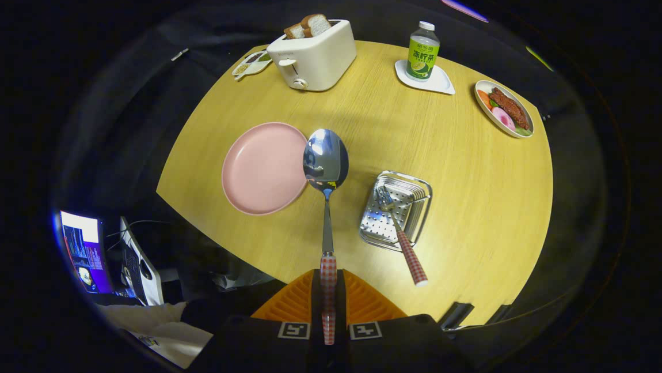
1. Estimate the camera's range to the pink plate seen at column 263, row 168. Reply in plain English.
About 14.4 inches from the camera.
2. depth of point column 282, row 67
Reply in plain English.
Somewhere near 12.1 inches.
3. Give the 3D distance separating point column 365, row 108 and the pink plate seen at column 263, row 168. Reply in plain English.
roughly 9.9 inches
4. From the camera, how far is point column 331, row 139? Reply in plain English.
Roughly 6.5 inches from the viewpoint.
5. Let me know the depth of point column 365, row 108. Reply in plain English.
Roughly 14.1 inches.
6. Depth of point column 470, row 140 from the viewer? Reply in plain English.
11.6 inches from the camera.
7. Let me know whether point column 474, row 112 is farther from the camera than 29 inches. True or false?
False
